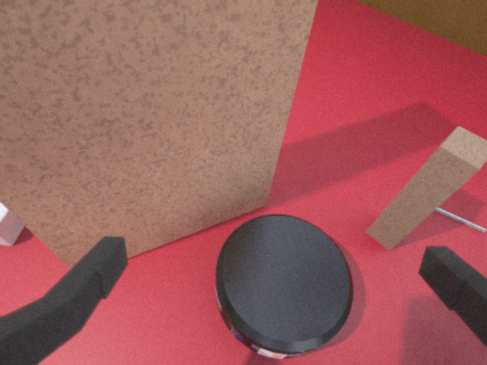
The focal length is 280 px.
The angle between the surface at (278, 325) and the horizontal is 0 degrees.
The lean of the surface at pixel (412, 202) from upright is 0 degrees.
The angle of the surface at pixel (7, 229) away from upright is 0 degrees.
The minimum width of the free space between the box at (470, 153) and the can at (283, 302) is 4.9 cm.
